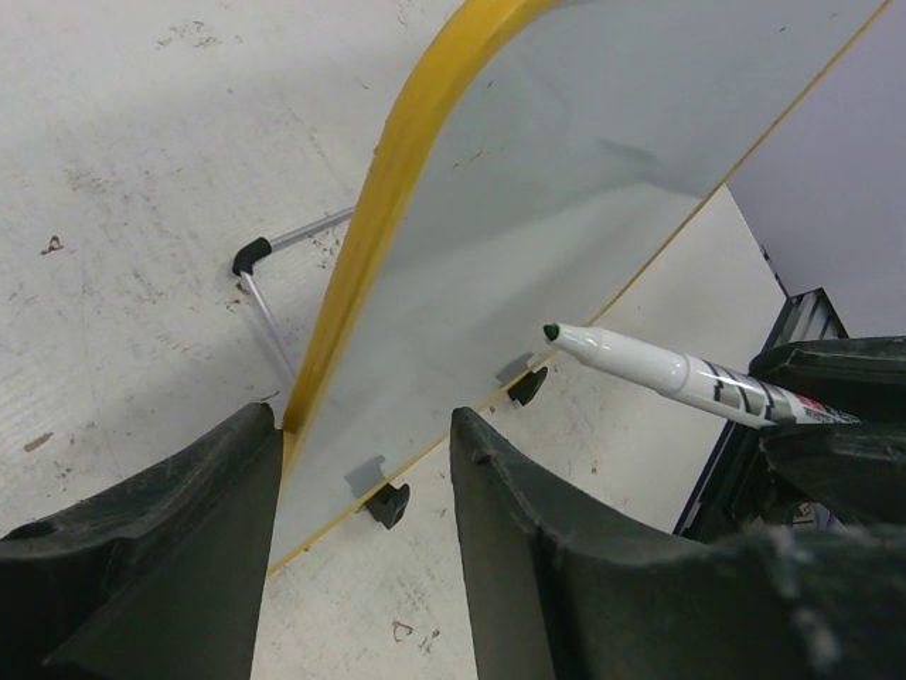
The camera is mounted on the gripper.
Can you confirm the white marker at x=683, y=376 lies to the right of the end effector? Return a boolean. True
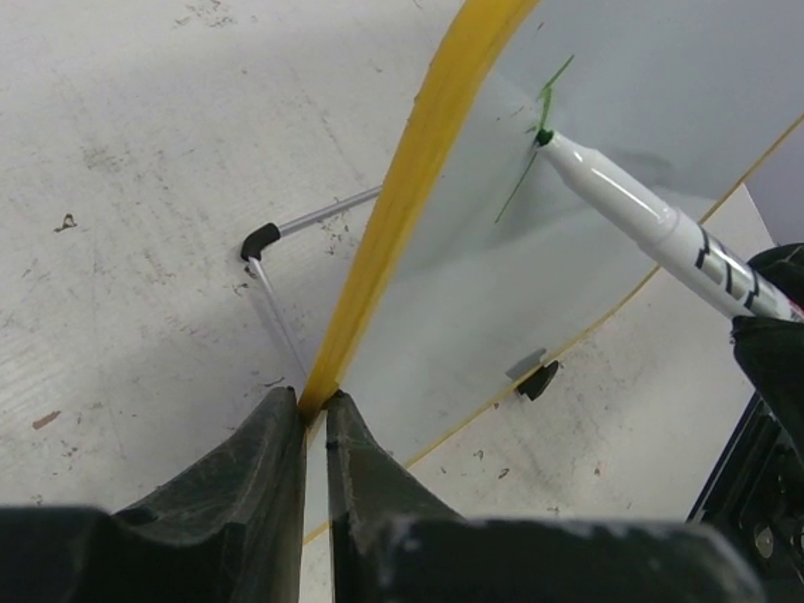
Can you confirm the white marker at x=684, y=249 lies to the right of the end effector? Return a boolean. True
